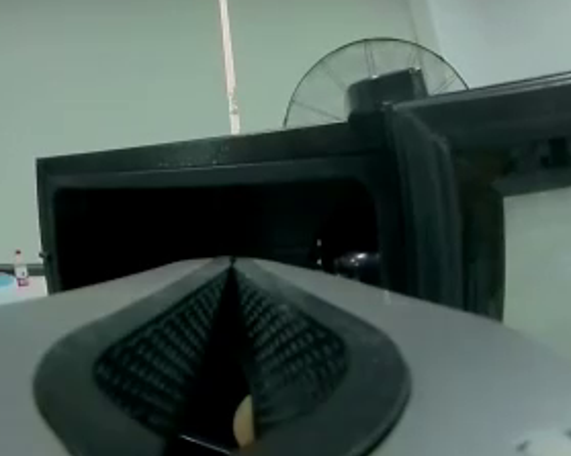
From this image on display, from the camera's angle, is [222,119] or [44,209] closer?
[44,209]

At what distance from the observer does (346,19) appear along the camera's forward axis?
1.896 meters

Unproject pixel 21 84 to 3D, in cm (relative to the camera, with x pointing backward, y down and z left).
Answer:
(-123.3, -69.7, 150.5)

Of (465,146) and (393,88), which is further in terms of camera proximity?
(393,88)

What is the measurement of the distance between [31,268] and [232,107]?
1524 mm

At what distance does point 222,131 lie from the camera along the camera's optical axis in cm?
175.5

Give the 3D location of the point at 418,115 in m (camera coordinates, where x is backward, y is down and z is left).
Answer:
(-0.108, -0.038, -0.051)

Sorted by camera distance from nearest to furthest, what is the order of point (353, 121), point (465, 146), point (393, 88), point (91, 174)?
point (465, 146), point (393, 88), point (353, 121), point (91, 174)

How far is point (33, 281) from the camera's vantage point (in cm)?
145.3

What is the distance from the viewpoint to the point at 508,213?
4.68 inches

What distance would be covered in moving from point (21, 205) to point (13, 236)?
0.192 metres

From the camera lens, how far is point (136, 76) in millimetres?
1479

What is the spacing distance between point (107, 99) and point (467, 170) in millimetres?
1841

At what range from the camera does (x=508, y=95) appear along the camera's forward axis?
9.5 cm

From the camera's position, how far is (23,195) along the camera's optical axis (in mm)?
1399

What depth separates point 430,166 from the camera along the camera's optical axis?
108mm

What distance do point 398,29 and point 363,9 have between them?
354 millimetres
